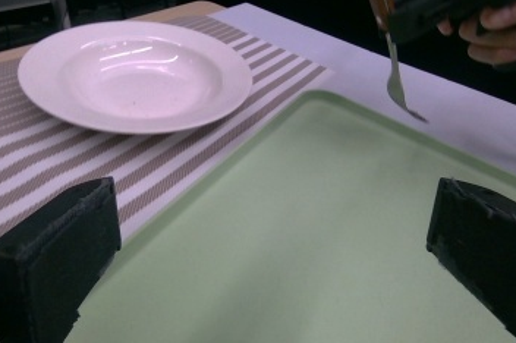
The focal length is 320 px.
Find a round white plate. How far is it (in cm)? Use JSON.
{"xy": [129, 76], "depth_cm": 34.1}
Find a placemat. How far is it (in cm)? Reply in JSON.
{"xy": [12, 156], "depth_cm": 24.7}
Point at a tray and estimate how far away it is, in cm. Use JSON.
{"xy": [282, 258], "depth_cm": 21.8}
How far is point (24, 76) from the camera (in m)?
0.266
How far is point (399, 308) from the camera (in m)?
0.205
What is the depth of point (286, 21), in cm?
56.1
